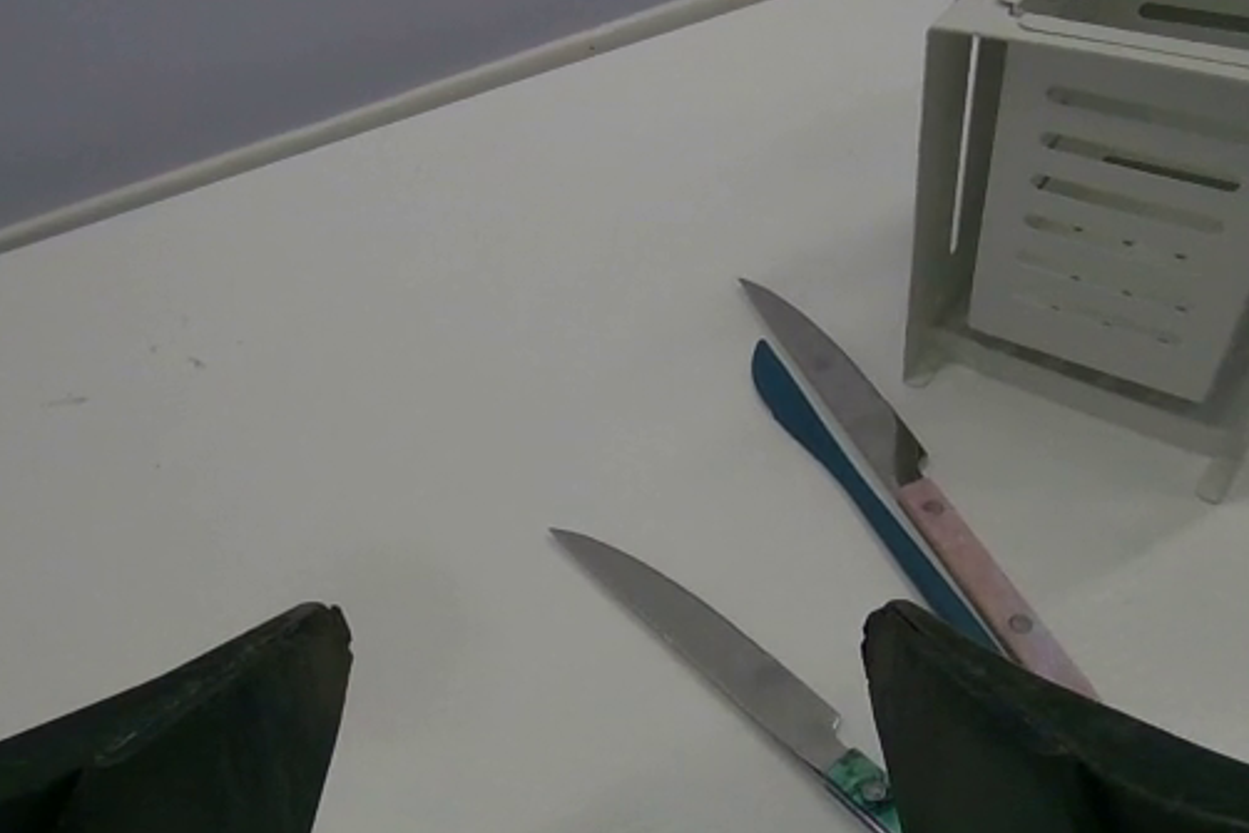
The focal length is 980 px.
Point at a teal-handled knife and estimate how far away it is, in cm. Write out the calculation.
Location: (715, 657)
Opposite edges: (724, 698), (766, 651)
Size in the image = √((766 - 724)² + (698 - 651)²) = 63 px
Actual size ≈ 1.8 cm
Distance = focal length × actual size / size in the image = 980 × 1.8 / 63 = 28.0 cm
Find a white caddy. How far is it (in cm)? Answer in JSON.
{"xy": [1133, 177], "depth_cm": 24.6}
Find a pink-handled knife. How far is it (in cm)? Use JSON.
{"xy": [896, 456], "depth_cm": 32.0}
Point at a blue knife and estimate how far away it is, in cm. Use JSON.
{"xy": [839, 471], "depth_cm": 32.1}
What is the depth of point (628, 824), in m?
0.261
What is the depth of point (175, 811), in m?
0.097
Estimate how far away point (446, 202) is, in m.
0.449
